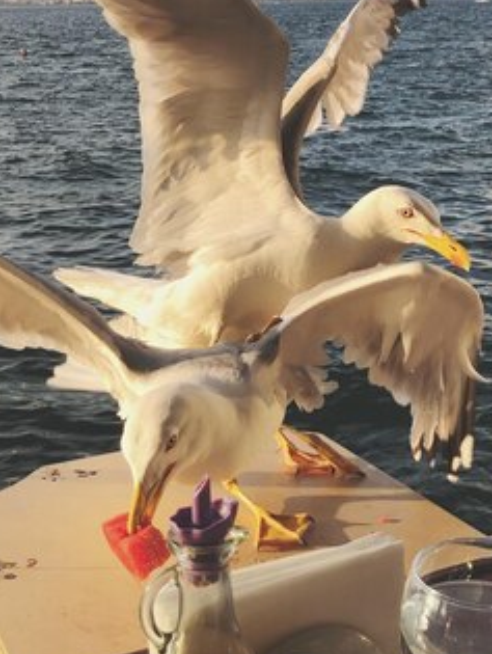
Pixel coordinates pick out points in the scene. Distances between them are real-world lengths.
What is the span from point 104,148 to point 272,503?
12526 mm

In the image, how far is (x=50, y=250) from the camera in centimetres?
888

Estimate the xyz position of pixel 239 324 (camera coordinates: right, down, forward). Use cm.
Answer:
(-2, -1, 295)

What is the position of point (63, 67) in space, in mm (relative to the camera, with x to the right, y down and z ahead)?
(-4625, -6573, 27630)

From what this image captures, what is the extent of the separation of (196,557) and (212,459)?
1.21 metres

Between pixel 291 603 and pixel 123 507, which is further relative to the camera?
pixel 123 507

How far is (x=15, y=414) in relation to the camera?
537 centimetres

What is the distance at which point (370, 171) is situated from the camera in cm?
1206

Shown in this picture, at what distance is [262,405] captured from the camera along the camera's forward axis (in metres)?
2.01

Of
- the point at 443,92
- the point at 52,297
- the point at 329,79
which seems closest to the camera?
the point at 52,297

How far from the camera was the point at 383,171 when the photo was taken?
12.1 metres

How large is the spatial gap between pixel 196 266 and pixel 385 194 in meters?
0.54

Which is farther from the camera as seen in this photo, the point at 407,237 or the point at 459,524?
the point at 407,237

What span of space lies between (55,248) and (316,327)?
23.0 ft

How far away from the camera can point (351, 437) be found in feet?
16.1

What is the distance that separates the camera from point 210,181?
3134mm

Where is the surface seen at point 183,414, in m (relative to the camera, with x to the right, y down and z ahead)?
(-0.10, 0.15, 1.85)

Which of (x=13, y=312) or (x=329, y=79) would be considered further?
(x=329, y=79)

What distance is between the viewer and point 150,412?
6.09ft

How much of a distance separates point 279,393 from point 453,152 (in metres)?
11.9

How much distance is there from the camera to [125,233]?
9.46 meters

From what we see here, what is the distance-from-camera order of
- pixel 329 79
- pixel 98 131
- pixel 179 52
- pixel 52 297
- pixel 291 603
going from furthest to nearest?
pixel 98 131 → pixel 329 79 → pixel 179 52 → pixel 52 297 → pixel 291 603

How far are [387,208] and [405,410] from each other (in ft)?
7.94
